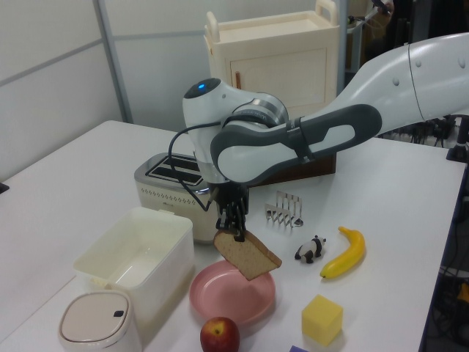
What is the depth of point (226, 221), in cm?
87.4
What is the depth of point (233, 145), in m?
0.661
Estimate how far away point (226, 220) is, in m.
0.874
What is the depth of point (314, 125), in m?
0.622
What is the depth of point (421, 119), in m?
0.626
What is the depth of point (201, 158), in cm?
80.2
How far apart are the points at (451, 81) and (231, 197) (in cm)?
43.0
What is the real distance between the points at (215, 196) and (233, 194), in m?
0.035
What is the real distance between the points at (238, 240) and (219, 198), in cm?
13.3
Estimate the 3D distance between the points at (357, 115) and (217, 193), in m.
0.338
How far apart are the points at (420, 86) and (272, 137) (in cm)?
20.6
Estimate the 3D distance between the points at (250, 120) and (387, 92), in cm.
20.4
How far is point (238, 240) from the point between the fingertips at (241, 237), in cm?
2.1
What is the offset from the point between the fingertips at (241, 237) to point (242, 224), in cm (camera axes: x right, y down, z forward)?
0.1, -2.9, -1.8
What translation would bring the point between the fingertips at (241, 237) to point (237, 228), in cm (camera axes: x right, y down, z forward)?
-1.0, -2.6, -5.6
